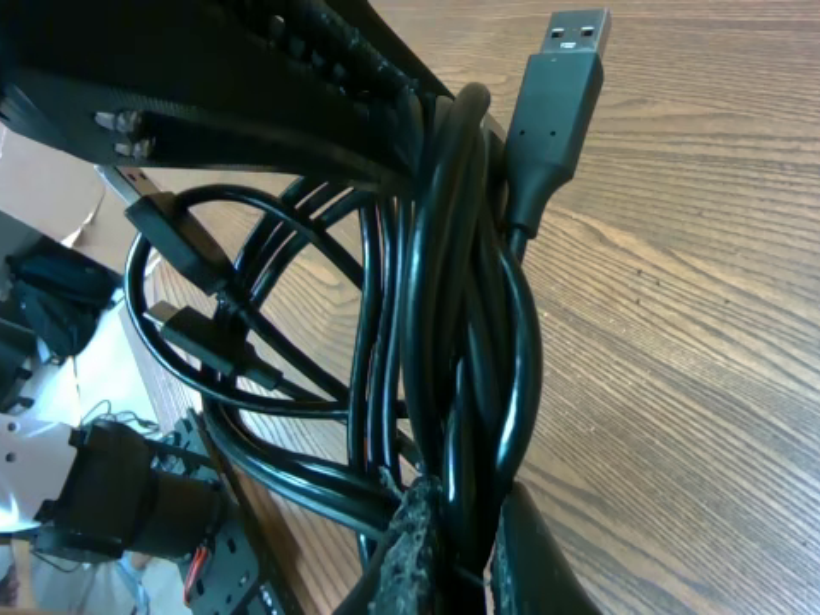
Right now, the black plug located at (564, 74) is 8.0 centimetres from the gripper tips.
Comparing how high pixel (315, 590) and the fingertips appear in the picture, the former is lower.
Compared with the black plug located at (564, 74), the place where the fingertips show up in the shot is lower.
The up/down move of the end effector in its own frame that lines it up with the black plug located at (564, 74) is 6.7 centimetres up.
